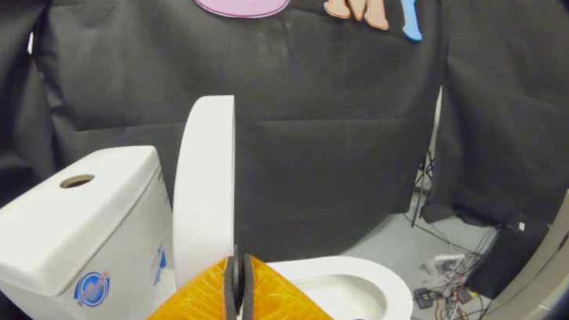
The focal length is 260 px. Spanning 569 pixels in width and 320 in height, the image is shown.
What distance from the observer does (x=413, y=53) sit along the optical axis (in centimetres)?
85.4

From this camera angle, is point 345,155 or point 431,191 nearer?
point 345,155

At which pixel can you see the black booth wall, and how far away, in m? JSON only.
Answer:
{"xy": [285, 129], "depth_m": 0.702}

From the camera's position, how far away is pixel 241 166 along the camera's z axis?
68.2 centimetres

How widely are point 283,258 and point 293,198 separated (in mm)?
298

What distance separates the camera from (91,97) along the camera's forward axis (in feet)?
1.45

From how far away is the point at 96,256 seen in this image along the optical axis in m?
0.17

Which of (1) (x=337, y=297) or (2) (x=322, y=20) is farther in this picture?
(2) (x=322, y=20)

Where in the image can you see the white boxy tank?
(65, 223)

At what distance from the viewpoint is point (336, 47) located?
2.262ft

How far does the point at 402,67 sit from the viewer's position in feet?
2.77

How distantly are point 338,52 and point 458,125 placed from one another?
39.89 inches

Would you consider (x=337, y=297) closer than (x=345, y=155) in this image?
Yes

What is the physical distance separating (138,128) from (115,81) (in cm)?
14.1

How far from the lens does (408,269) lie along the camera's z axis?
3.164ft

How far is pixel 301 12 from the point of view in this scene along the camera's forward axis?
0.60 metres

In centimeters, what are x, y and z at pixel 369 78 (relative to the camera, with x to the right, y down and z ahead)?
(28.8, -30.3, 78.2)

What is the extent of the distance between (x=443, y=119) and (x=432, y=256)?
0.84 metres

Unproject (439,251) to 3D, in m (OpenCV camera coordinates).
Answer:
(0.844, 0.535, 1.096)
